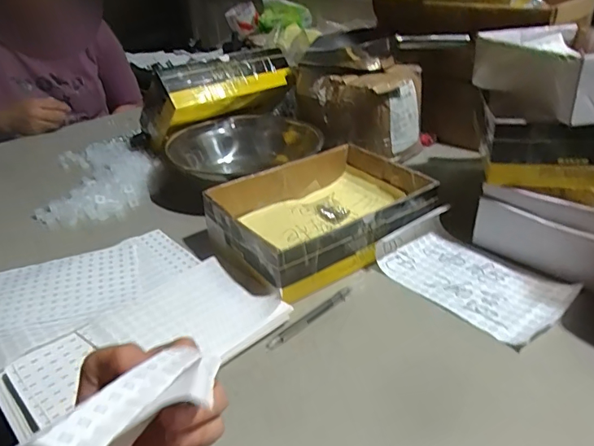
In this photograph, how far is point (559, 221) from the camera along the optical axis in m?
0.51

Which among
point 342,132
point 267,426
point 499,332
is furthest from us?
point 342,132

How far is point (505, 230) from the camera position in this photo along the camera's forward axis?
0.56 meters

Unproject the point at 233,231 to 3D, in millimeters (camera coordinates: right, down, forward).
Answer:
(-73, 10, 539)

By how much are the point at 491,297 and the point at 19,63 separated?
1954mm

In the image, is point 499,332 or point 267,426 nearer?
point 267,426

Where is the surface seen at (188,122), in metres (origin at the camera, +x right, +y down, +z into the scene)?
(-0.182, -0.169, 0.792)

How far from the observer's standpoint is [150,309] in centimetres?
48.4

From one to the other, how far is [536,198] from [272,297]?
30.9cm

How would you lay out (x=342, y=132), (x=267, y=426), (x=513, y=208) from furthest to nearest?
(x=342, y=132)
(x=513, y=208)
(x=267, y=426)

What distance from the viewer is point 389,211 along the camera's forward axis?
54.8 cm

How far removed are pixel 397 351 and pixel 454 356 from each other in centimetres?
5.3

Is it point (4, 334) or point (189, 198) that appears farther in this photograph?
point (189, 198)

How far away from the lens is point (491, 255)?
57.9 cm

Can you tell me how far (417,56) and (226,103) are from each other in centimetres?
34.1

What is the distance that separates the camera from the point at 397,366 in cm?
44.8

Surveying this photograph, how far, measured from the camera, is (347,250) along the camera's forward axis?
1.752 ft

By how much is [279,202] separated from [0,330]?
355mm

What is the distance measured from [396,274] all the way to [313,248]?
0.12 meters

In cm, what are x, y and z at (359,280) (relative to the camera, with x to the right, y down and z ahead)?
(7.2, 6.6, 54.4)

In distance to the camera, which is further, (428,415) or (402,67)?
(402,67)

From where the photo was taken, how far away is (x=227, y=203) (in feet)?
2.00

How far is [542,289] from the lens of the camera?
0.52 metres
